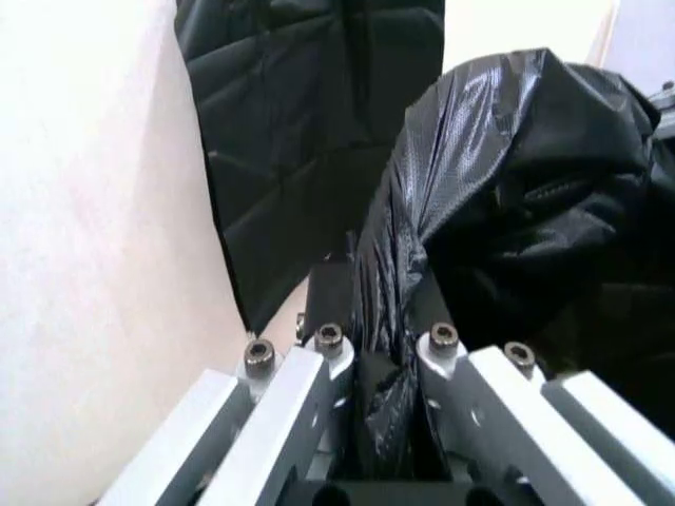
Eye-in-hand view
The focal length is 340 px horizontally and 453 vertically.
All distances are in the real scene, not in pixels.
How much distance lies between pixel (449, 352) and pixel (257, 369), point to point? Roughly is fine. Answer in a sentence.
Pixel (257, 369) lies at a distance from pixel (449, 352) of about 5 centimetres.

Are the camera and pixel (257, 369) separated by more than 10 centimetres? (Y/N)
N

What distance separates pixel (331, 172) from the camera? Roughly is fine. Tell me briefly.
Pixel (331, 172) has a depth from the camera of 44 centimetres.

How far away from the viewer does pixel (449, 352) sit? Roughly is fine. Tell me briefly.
The distance from the camera to pixel (449, 352) is 9 centimetres.

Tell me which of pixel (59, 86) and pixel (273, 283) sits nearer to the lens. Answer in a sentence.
Comparing how far pixel (59, 86) and pixel (273, 283) are from the camera, the nearer is pixel (59, 86).

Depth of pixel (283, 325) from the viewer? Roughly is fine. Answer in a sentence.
From where the picture was taken, pixel (283, 325) is about 50 centimetres away.

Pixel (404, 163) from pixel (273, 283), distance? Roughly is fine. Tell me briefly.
Pixel (404, 163) and pixel (273, 283) sit about 31 centimetres from each other.

